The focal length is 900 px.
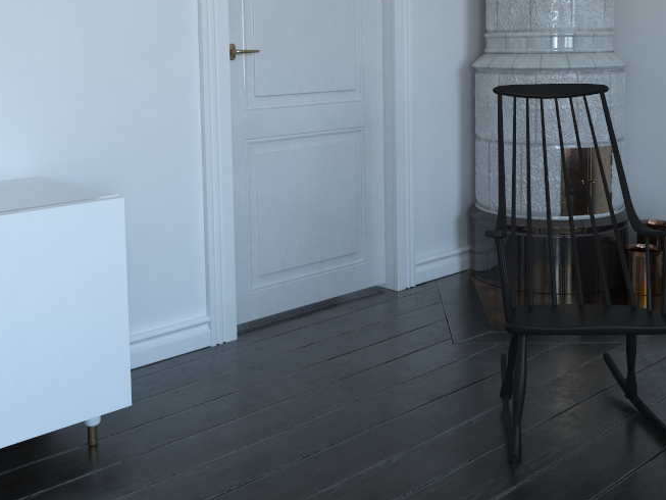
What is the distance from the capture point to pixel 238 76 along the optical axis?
351 cm

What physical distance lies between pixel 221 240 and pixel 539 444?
143cm

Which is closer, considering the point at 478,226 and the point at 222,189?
the point at 222,189

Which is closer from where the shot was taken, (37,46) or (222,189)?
(37,46)

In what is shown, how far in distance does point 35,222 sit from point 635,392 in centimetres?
188

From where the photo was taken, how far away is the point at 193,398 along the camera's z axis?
3062 mm

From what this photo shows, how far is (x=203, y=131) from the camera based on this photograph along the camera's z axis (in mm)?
3362

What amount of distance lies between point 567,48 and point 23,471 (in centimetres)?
277

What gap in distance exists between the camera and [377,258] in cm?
422

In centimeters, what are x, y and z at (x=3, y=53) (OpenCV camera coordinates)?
(-105, -62, 281)

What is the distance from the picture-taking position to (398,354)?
342 cm

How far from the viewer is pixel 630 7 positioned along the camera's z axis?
4233mm

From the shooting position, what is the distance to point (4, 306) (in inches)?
94.0

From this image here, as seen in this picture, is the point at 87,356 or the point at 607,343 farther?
the point at 607,343

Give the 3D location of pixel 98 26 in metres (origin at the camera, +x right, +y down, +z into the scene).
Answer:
(-0.81, -0.76, 3.01)

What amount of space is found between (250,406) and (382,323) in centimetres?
93

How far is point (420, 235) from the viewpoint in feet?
14.2

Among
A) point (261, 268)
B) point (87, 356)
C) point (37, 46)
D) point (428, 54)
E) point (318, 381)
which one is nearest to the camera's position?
point (87, 356)

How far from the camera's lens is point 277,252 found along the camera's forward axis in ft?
12.5

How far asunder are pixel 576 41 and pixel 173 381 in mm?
2269

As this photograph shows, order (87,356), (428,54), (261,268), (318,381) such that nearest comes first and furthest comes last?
1. (87,356)
2. (318,381)
3. (261,268)
4. (428,54)

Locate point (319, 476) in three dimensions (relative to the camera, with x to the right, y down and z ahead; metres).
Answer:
(-0.03, 0.60, 2.53)

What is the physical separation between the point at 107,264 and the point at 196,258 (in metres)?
0.90
